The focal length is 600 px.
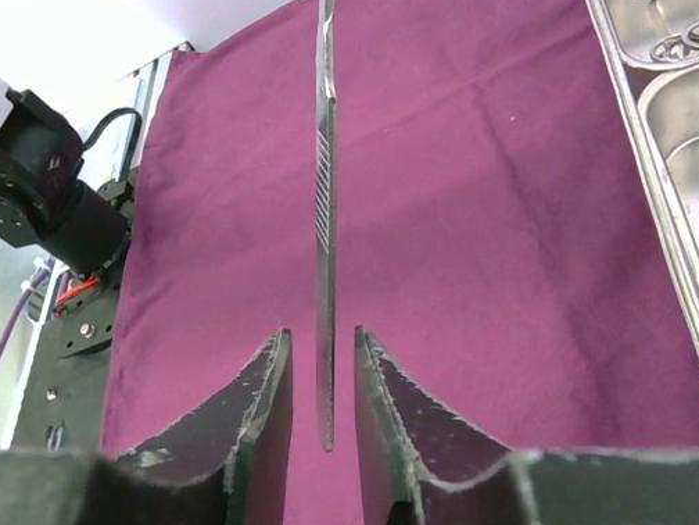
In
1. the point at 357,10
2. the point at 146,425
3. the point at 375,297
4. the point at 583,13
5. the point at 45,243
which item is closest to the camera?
the point at 375,297

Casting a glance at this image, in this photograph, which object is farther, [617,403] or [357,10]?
[357,10]

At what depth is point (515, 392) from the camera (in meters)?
0.29

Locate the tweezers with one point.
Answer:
(326,190)

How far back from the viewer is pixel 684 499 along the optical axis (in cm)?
3.3

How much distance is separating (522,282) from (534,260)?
0.049 feet

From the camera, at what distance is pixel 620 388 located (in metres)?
0.27

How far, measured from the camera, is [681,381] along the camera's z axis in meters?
0.26

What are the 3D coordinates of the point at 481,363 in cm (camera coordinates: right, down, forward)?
(6.7, 5.1, 30.4)

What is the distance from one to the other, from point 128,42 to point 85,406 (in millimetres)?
468

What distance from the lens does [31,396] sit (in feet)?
1.48

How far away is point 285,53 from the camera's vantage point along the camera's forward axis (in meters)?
0.58

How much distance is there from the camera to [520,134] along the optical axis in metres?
0.38

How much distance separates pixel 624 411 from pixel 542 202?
0.423 ft

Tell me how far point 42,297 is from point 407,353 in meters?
0.36

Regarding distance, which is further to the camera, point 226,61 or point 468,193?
point 226,61

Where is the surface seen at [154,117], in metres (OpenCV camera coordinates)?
(-0.202, -0.150, 0.616)

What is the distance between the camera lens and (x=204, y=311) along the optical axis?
16.60 inches
